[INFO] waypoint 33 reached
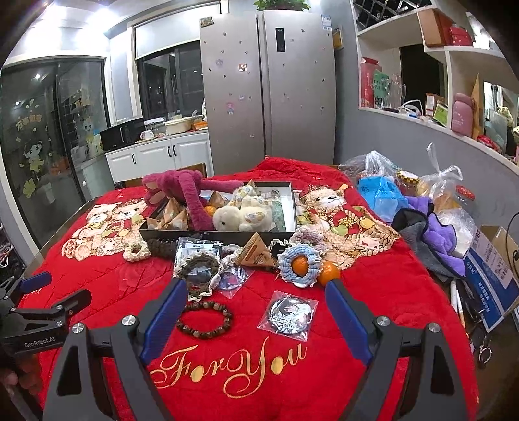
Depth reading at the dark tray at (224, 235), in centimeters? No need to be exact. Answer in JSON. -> {"answer_cm": 34}
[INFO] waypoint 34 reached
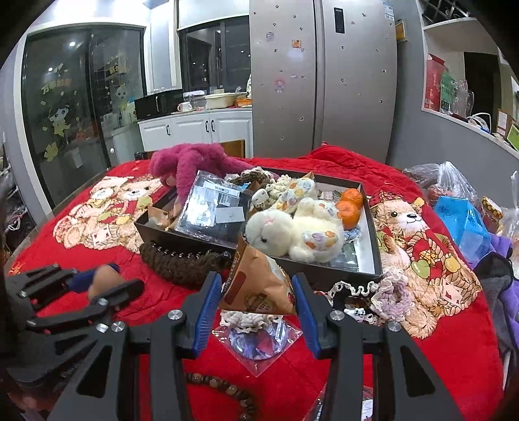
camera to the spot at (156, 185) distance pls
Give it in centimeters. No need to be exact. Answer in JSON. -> {"answer_cm": 41}
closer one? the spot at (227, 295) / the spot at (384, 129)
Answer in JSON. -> {"answer": "spot at (227, 295)"}
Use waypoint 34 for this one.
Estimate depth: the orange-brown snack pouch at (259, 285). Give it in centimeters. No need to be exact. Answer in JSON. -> {"answer_cm": 10}
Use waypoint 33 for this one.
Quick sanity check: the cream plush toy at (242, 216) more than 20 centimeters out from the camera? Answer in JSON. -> {"answer": true}
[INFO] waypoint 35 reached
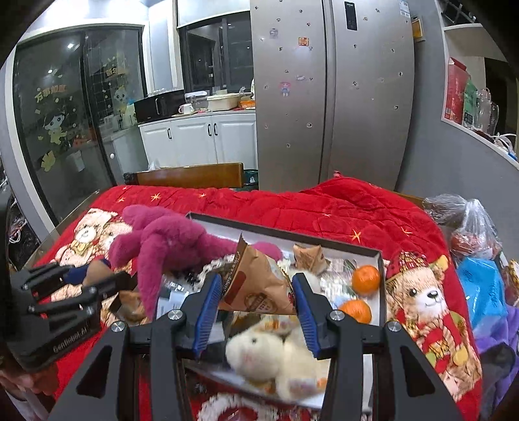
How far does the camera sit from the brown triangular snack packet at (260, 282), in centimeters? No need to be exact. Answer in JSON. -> {"answer_cm": 10}
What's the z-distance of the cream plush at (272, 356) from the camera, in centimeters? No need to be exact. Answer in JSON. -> {"answer_cm": 13}
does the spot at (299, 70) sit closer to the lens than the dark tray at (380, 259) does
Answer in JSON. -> {"answer": false}
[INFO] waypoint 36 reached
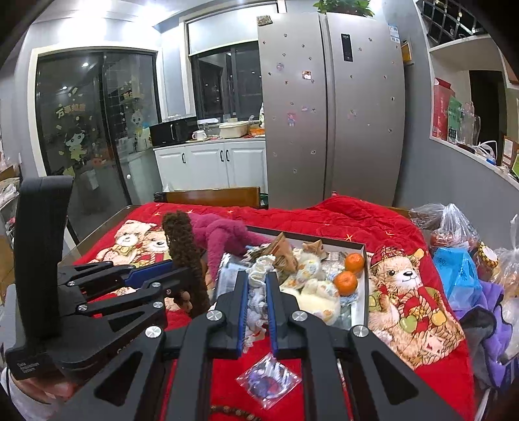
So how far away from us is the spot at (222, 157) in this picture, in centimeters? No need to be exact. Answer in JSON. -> {"answer_cm": 175}
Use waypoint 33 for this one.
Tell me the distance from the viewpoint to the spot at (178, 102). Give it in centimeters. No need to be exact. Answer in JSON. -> {"answer_cm": 184}
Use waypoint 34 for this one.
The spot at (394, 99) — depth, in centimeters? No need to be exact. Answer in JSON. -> {"answer_cm": 80}
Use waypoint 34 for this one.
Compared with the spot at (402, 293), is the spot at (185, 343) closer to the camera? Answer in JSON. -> {"answer": true}
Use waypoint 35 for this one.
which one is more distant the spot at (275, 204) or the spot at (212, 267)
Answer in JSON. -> {"answer": "spot at (275, 204)"}
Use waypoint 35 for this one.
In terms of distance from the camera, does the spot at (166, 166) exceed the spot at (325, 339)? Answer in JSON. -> {"answer": true}
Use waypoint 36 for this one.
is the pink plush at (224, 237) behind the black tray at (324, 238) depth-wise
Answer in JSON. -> {"answer": false}
